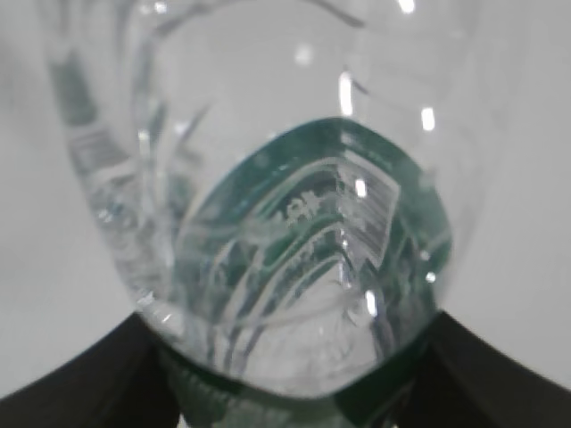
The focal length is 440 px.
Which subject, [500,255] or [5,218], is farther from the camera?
[500,255]

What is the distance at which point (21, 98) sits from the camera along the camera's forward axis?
219 mm

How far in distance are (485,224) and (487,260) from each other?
0.080 feet

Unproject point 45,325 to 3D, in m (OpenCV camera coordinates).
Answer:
(-0.145, 0.077, 0.264)

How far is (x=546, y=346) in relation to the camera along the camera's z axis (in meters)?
0.305

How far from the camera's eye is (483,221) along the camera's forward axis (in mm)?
298

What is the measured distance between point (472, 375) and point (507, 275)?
0.252m

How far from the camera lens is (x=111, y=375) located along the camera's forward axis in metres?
0.072

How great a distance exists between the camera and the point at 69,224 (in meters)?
0.263

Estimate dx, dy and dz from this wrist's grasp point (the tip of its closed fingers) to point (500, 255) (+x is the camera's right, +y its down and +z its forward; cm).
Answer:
(14.3, 1.3, 17.4)

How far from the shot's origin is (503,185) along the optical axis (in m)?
0.301

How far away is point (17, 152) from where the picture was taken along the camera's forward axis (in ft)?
0.735

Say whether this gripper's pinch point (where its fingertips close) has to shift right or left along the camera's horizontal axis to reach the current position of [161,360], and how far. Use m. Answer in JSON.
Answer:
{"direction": "left", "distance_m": 0.024}

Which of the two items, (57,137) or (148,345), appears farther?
(57,137)

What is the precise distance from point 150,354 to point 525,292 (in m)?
0.285

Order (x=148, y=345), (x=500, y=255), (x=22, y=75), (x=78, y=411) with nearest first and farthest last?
(x=78, y=411) → (x=148, y=345) → (x=22, y=75) → (x=500, y=255)

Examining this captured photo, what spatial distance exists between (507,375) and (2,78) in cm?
23.5

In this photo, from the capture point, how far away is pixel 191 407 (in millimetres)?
81

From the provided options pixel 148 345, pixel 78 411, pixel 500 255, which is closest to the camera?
pixel 78 411

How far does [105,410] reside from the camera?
0.061 metres

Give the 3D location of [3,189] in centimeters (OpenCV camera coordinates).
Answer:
(-14.3, -0.4, 22.2)

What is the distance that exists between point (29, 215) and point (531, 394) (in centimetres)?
24.7

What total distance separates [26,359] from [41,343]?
11 mm

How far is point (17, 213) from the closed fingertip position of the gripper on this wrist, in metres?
0.180

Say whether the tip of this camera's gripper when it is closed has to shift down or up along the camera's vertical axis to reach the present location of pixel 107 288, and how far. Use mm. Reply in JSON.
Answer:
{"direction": "down", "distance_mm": 37}

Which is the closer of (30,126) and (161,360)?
(161,360)

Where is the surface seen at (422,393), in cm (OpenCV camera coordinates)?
(2.6, 3.8, 8.6)
